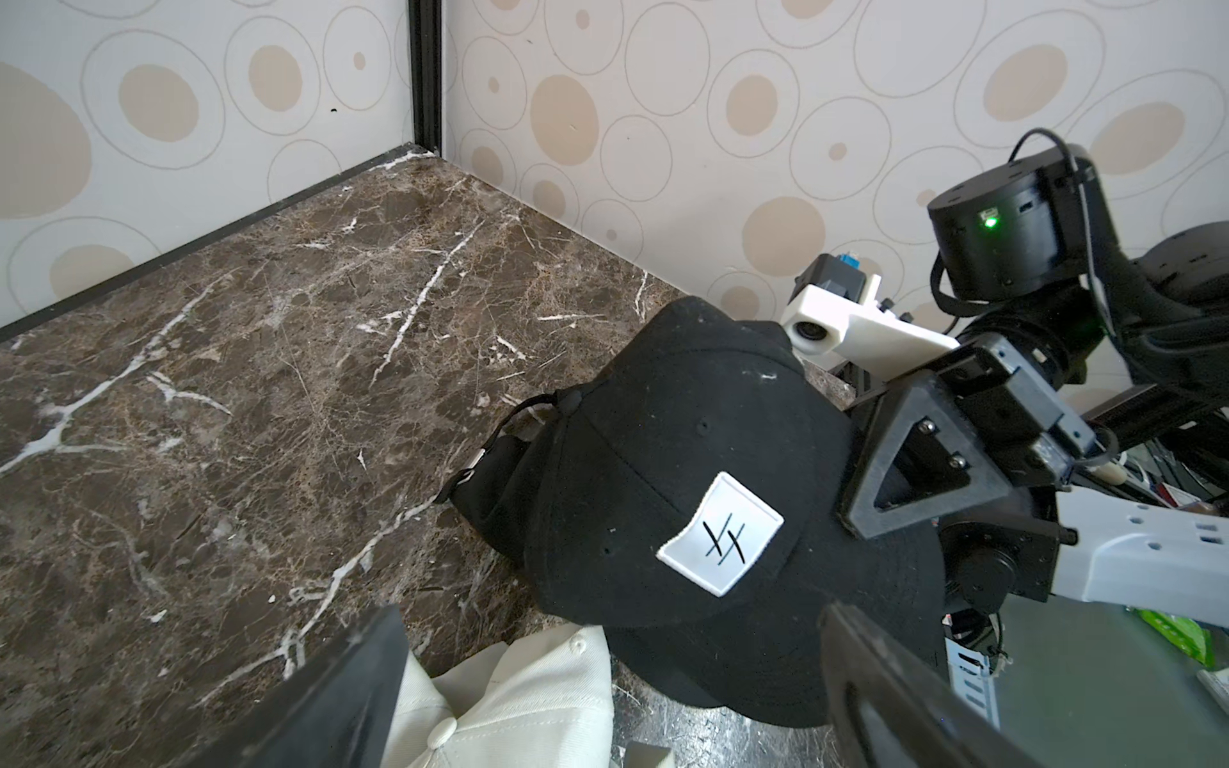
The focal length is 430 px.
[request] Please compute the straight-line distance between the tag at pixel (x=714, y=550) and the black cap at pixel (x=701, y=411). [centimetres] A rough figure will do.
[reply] 6
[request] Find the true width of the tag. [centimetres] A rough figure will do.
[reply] 5
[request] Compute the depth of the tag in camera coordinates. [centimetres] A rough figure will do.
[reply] 20
